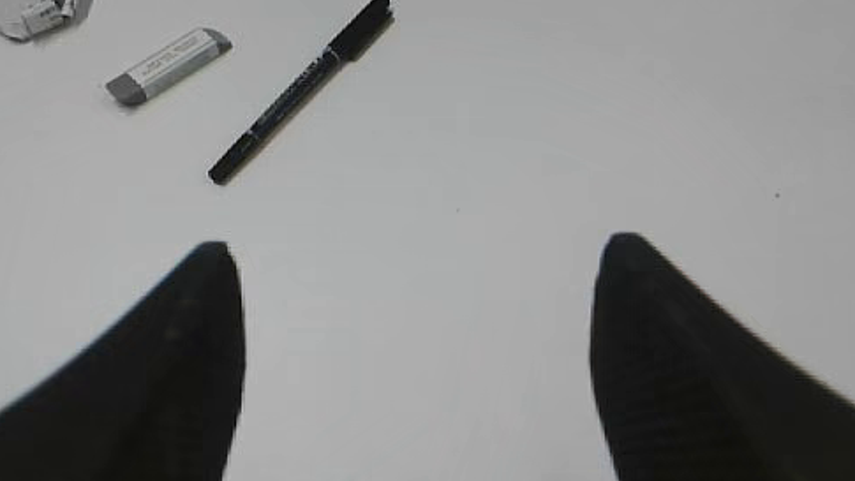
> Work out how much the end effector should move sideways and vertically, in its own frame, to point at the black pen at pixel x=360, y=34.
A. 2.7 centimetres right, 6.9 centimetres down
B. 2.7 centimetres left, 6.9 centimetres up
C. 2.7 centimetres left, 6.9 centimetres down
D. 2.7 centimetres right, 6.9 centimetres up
C
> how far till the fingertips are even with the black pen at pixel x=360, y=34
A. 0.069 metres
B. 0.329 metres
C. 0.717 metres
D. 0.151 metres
B
